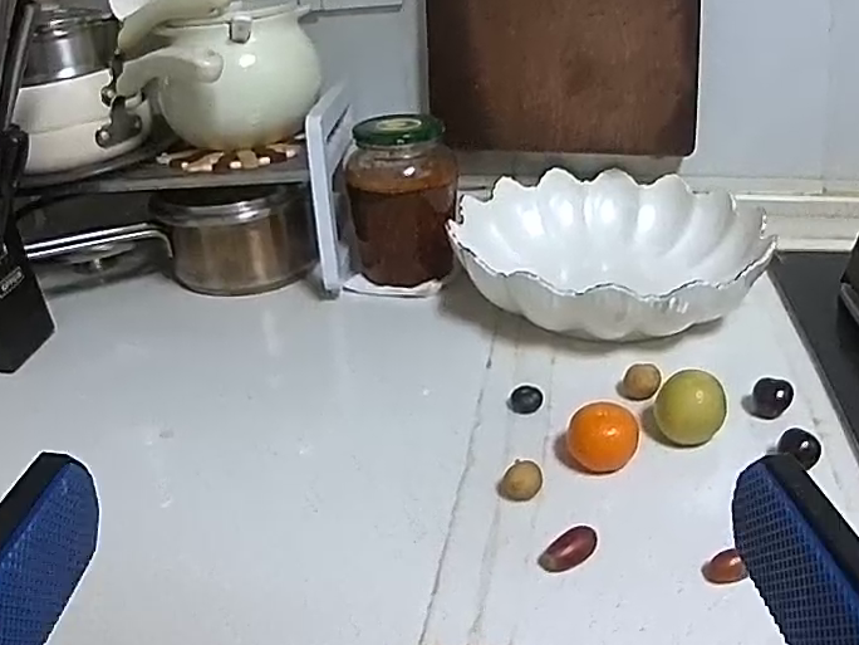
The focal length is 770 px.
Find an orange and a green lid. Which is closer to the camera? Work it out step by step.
Orange: at (600, 441), depth ≈ 44.0 cm
Green lid: at (384, 130), depth ≈ 67.5 cm
Compare the depths: 44.0 < 67.5
Closer: orange
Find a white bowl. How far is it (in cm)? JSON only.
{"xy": [614, 260], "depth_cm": 72.3}
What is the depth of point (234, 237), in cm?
69.3
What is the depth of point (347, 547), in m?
0.406
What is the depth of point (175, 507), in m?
0.441
